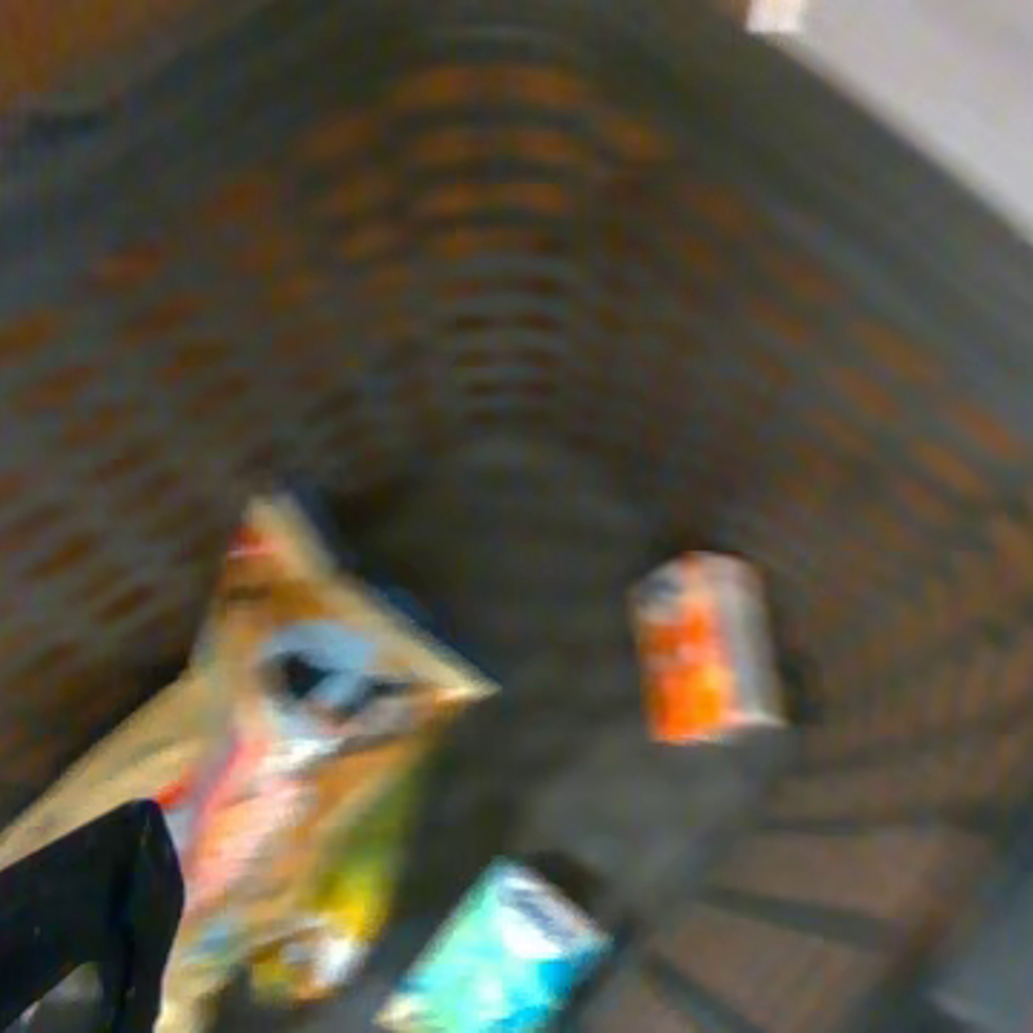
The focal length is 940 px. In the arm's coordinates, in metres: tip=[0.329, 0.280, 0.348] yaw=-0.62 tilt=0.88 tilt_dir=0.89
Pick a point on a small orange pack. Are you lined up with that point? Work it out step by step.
Small orange pack: pixel (701, 647)
Where the gripper would land if lowered straight down: (582, 916)
Offset right in the picture ≈ 0.050 m
Offset up in the picture ≈ 0.113 m
Picture right, in the arm's axes = (cos(yaw), sin(yaw)) = (cos(-0.62), sin(-0.62)) = (0.814, -0.581)
Picture up, in the arm's axes = (-sin(yaw), cos(yaw)) = (0.581, 0.814)
Move = offset right × picture right + offset up × picture up = 0.050 × (0.814, -0.581) + 0.113 × (0.581, 0.814) = (0.106, 0.063) m
New position = tip + move = (0.329, 0.280) + (0.106, 0.063) = (0.435, 0.343) m
Distance to move = √(0.106² + 0.063²) = 0.123 m
Lined up (within 0.02 m)? 0.123 ≥ 0.02, so no
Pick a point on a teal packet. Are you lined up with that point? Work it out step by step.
Teal packet: pixel (489, 948)
Where the gripper would land if lowered straight down: (582, 916)
Offset right in the picture ≈ -0.038 m
Offset up in the picture ≈ -0.012 m
Picture right, in the arm's axes = (cos(yaw), sin(yaw)) = (cos(-0.62), sin(-0.62)) = (0.814, -0.581)
Picture up, in the arm's axes = (-sin(yaw), cos(yaw)) = (0.581, 0.814)
Move = offset right × picture right + offset up × picture up = -0.038 × (0.814, -0.581) + (-0.012) × (0.581, 0.814) = (-0.038, 0.012) m
New position = tip + move = (0.329, 0.280) + (-0.038, 0.012) = (0.291, 0.292) m
Distance to move = √((-0.038)² + 0.012²) = 0.040 m
Lined up (within 0.02 m)? 0.040 ≥ 0.02, so no
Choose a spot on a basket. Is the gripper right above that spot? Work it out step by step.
Basket: pixel (581, 288)
Where the gripper would land if lowered straight down: (582, 916)
Offset right in the picture ≈ -0.011 m
Offset up in the picture ≈ 0.239 m
Picture right, in the arm's axes = (cos(yaw), sin(yaw)) = (cos(-0.62), sin(-0.62)) = (0.814, -0.581)
Picture up, in the arm's axes = (-sin(yaw), cos(yaw)) = (0.581, 0.814)
Move = offset right × picture right + offset up × picture up = -0.011 × (0.814, -0.581) + 0.239 × (0.581, 0.814) = (0.130, 0.201) m
New position = tip + move = (0.329, 0.280) + (0.130, 0.201) = (0.459, 0.481) m
Distance to move = √(0.130² + 0.201²) = 0.239 m
Lined up (within 0.02 m)? 0.239 ≥ 0.02, so no
